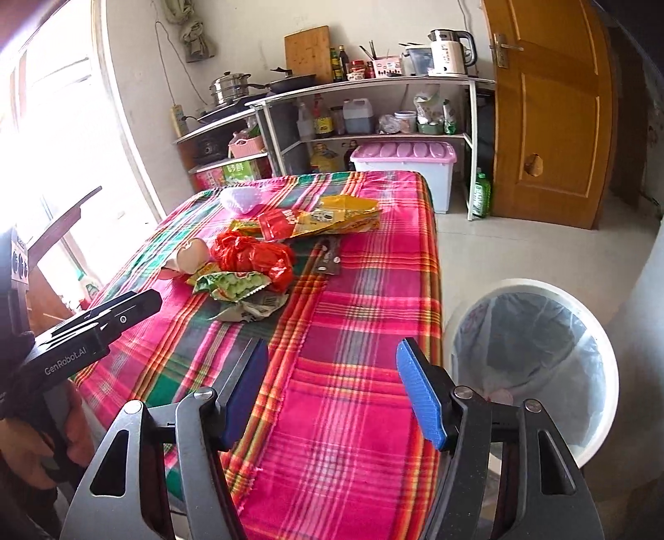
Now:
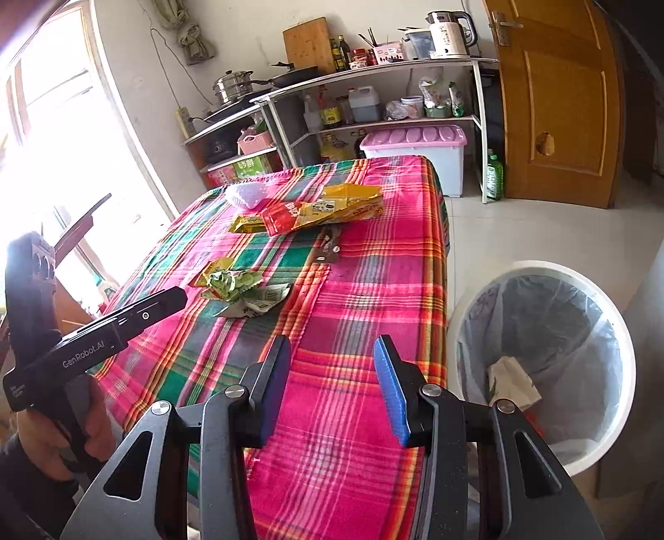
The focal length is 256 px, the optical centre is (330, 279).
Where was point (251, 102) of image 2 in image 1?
[246, 105]
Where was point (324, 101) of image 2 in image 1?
[318, 110]
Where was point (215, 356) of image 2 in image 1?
[210, 362]
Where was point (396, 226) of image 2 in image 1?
[394, 240]
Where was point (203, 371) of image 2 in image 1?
[197, 377]
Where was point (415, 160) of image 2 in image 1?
[410, 176]
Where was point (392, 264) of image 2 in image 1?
[390, 277]
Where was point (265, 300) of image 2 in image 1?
[264, 305]
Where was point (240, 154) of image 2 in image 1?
[230, 157]
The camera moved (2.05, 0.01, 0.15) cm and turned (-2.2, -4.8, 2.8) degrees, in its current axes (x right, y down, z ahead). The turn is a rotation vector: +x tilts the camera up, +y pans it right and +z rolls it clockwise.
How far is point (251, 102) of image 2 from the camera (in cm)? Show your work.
In image 1: (246, 105)
Lens distortion: too large to triangulate
Depth ≈ 106.7 cm
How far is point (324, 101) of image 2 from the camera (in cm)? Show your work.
In image 1: (318, 110)
Lens distortion: too large to triangulate
Depth ≈ 121.8 cm
